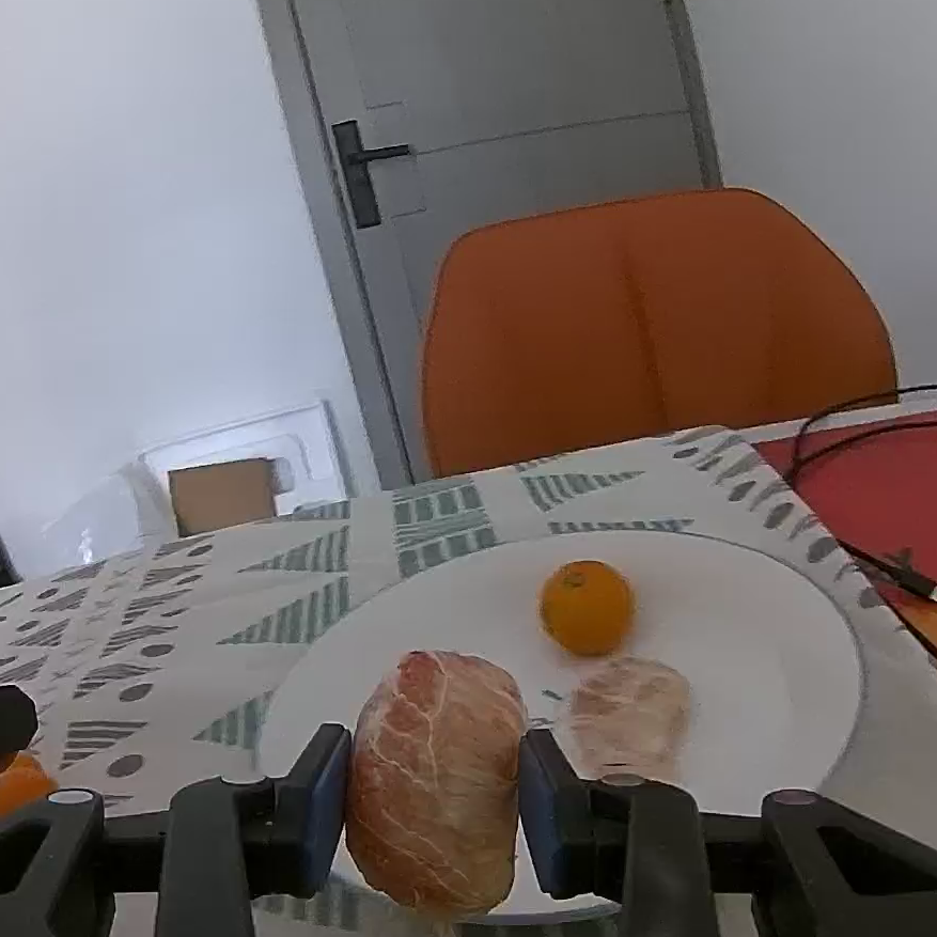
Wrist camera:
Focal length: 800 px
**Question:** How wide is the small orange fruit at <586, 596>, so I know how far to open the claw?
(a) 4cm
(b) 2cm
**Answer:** a

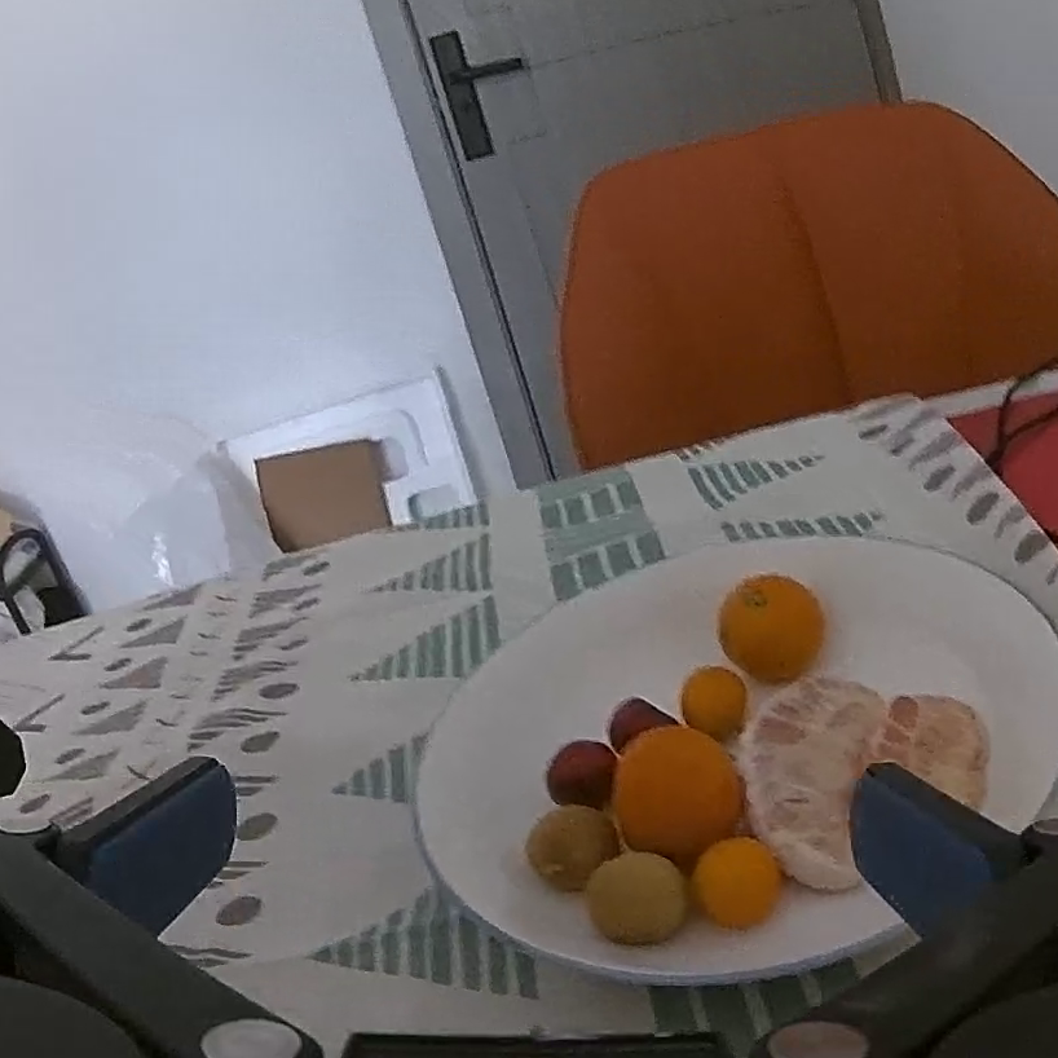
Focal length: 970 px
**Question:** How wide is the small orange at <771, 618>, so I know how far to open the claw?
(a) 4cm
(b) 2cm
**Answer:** a

